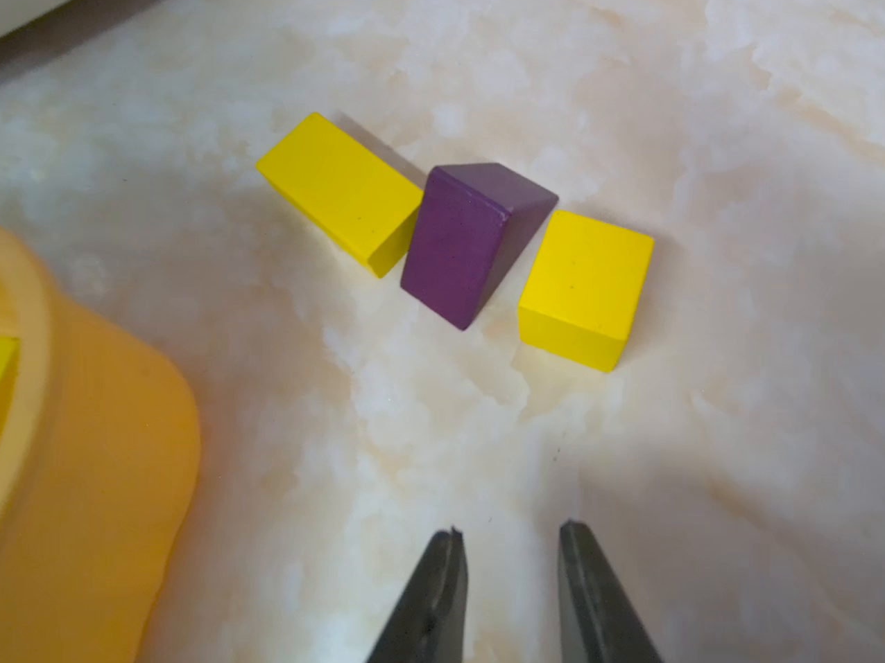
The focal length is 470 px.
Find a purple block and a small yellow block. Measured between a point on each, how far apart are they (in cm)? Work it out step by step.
Purple block: at (483, 214), depth ≈ 13.5 cm
Small yellow block: at (589, 272), depth ≈ 12.4 cm
Difference across the image ≈ 3.3 cm
Depth difference = 13.5 - 12.4 = 1.1 cm
Distance = sqrt(difference across the image^2 + depth difference^2) = sqrt(3.3^2 + 1.1^2) = 3.5 cm
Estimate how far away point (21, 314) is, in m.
0.089
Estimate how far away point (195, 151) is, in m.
0.190
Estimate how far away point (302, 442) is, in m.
0.141
